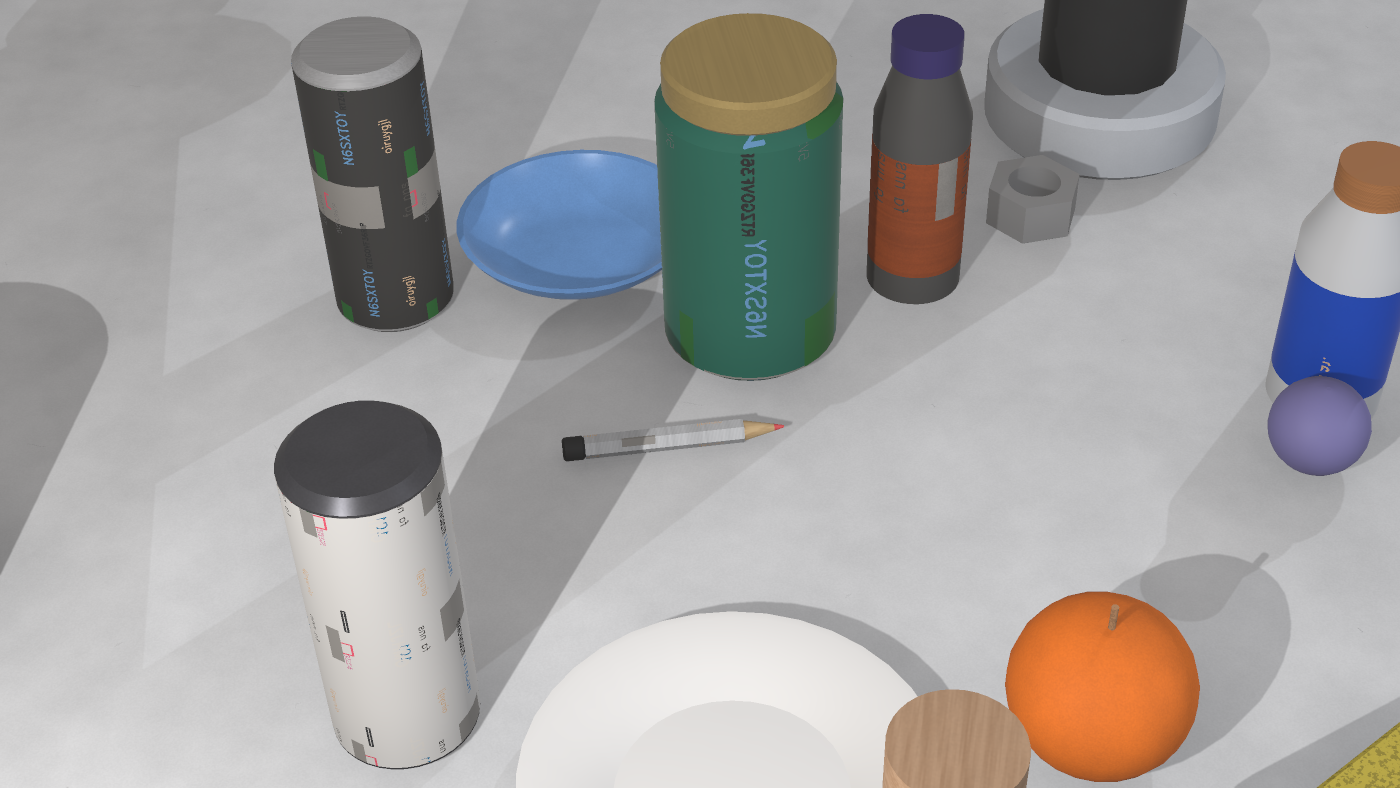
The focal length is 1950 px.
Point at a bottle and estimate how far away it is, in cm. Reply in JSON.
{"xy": [1345, 280], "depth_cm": 76.0}
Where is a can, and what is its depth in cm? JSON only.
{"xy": [375, 171], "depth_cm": 80.8}
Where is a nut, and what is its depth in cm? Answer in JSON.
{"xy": [1032, 199], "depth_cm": 89.9}
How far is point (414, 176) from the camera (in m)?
0.819
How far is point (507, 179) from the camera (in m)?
0.922
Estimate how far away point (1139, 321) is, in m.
0.864
